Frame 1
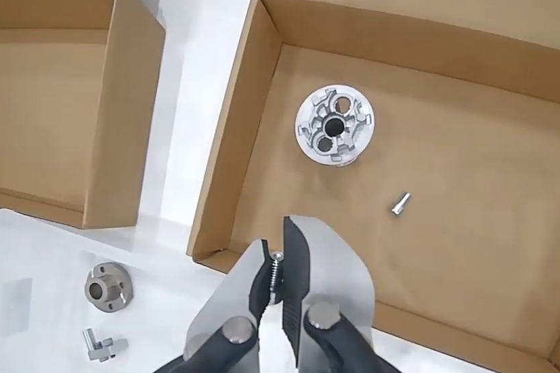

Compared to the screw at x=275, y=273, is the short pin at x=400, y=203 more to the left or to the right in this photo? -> Right.
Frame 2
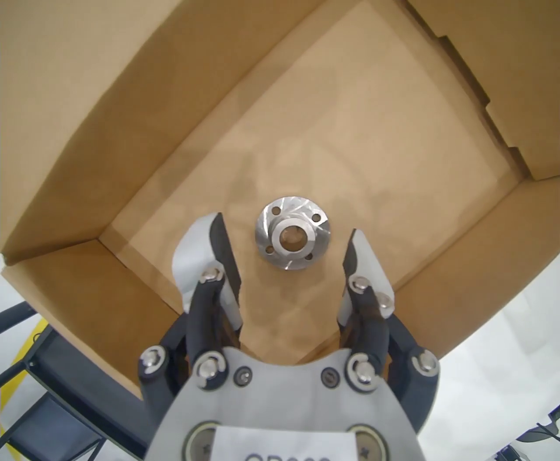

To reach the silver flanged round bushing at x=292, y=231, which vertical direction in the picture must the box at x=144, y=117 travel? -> Down.
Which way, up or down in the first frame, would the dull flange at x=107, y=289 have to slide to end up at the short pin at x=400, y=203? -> Up.
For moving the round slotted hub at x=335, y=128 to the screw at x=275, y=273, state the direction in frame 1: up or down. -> Down.
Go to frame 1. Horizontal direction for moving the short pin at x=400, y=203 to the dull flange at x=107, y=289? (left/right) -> Left.
